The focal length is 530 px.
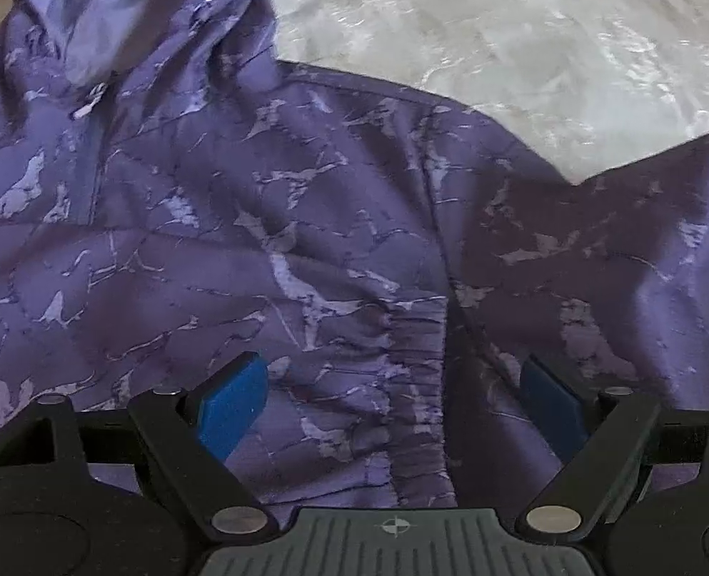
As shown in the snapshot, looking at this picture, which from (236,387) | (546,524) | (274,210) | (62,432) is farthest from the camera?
(274,210)

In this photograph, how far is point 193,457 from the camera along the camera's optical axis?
7.9 centimetres

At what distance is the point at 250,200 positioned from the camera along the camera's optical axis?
0.21m

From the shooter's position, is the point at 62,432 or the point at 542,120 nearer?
the point at 62,432

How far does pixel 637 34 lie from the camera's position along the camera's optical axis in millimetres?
276

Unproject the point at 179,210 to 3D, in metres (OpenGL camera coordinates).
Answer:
(-0.075, 0.032, -0.214)

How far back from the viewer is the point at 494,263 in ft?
0.69

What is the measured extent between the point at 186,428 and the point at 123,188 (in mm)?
161

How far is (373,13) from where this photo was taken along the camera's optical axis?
27.3 centimetres

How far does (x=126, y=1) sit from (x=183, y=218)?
0.560ft

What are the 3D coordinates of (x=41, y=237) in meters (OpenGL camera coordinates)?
(-0.131, 0.018, -0.193)

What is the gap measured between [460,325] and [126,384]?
0.13 metres

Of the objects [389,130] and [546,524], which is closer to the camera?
[546,524]

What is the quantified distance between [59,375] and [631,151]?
0.28 meters

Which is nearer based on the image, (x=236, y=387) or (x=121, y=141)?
(x=236, y=387)

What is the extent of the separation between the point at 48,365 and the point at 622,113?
11.65 inches

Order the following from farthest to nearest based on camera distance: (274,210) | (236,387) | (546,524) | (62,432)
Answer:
(274,210) → (236,387) → (62,432) → (546,524)

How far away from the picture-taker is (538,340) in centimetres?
19.2

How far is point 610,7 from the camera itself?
0.29 meters

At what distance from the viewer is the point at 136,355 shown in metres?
0.18

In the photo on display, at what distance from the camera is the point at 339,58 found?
0.25 metres

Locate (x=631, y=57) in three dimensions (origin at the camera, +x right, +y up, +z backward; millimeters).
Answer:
(166, 138, -265)

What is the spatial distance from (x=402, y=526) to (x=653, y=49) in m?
0.33
